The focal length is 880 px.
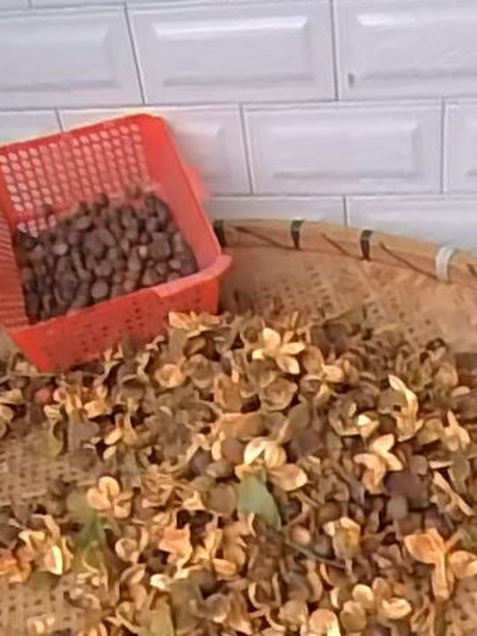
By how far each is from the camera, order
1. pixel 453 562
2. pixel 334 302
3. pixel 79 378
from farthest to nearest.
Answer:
1. pixel 334 302
2. pixel 79 378
3. pixel 453 562

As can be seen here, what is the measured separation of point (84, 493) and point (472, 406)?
323mm

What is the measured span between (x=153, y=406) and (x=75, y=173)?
0.35 metres

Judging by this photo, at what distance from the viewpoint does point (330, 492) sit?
1.978ft

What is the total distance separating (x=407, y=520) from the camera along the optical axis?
60.6 centimetres

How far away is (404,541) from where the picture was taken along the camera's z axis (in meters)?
0.59

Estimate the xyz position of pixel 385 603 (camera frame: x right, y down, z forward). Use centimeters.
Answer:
(9.5, 18.4, 55.0)

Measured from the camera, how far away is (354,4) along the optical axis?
0.86m

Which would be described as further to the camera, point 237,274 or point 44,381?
point 237,274

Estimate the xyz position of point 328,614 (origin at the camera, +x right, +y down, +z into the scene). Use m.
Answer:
(0.058, 0.189, 0.542)

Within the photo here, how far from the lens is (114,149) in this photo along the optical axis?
0.97 m

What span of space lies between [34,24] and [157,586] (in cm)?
64.8

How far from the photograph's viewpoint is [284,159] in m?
0.96

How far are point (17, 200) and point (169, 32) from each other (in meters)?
0.23

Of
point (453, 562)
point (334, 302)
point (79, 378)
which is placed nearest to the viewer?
point (453, 562)

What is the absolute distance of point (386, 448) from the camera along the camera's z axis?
62.1 centimetres

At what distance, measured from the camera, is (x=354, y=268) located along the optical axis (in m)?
0.89

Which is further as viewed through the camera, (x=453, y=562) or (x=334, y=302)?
(x=334, y=302)

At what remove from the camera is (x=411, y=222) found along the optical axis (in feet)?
3.13

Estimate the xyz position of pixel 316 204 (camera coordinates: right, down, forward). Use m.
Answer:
(0.084, -0.120, 0.972)

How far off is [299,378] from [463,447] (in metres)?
0.13

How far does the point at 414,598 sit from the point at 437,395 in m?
0.19
